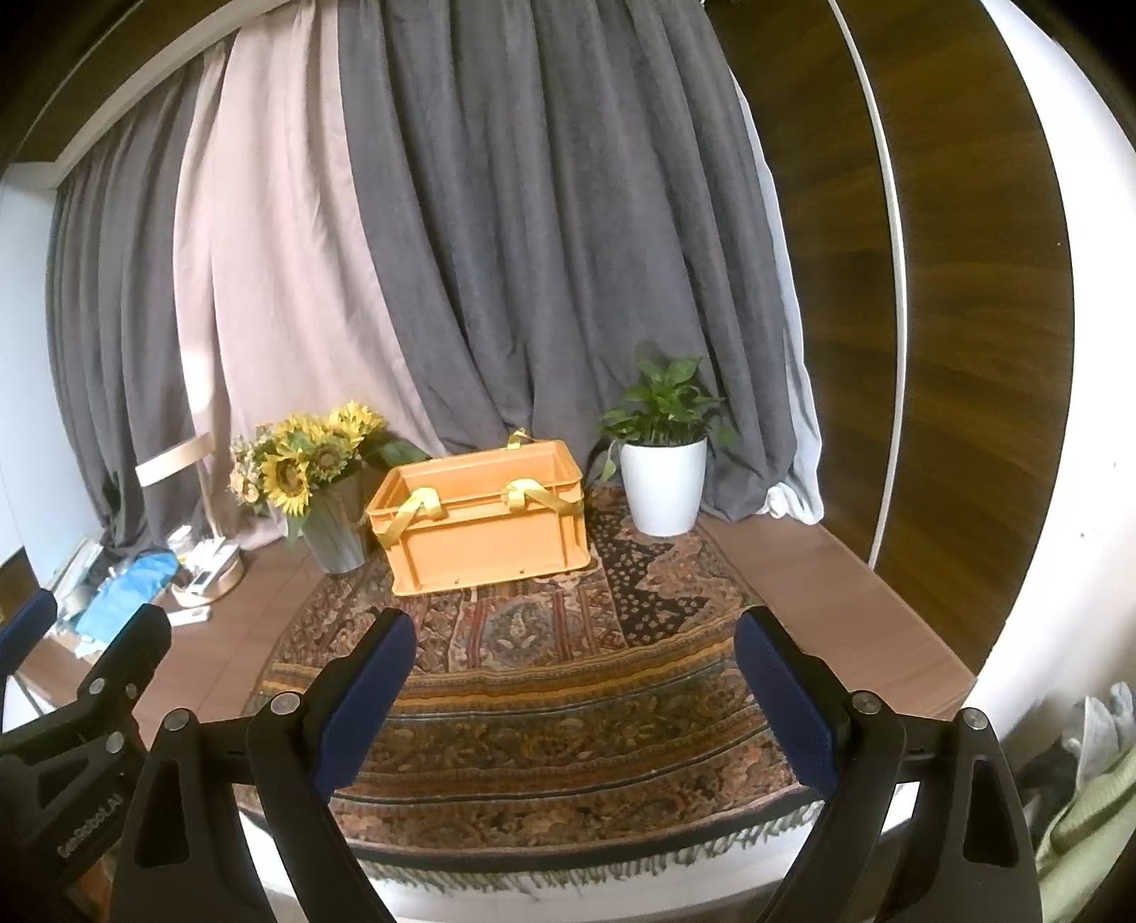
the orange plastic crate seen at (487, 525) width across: 0.285 m
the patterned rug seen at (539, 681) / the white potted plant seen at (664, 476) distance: 0.347 m
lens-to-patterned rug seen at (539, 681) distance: 0.434 m
